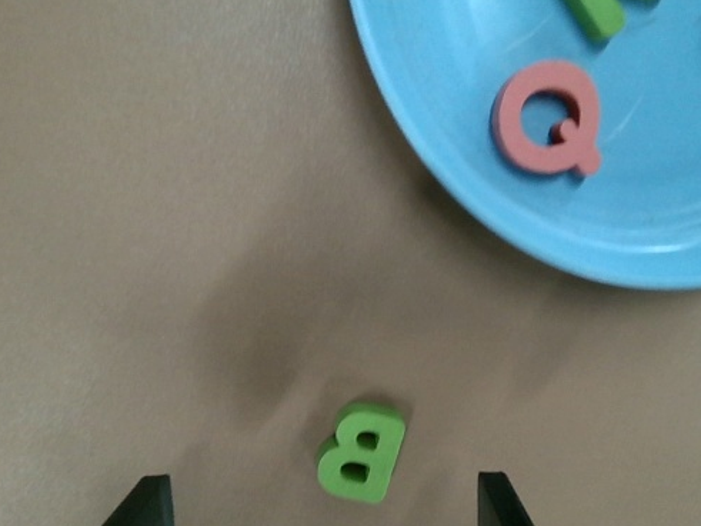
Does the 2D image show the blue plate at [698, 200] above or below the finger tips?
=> The blue plate at [698, 200] appears above the finger tips in the 2D image.
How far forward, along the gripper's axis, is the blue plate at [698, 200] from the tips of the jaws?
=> I'd say 2.5 centimeters.
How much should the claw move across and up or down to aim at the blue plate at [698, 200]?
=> You'd go 12.2 centimeters right and 8.5 centimeters up.
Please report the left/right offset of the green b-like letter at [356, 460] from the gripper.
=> Estimate: 0.9 centimeters right.
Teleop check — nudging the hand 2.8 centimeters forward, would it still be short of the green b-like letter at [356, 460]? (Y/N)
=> N
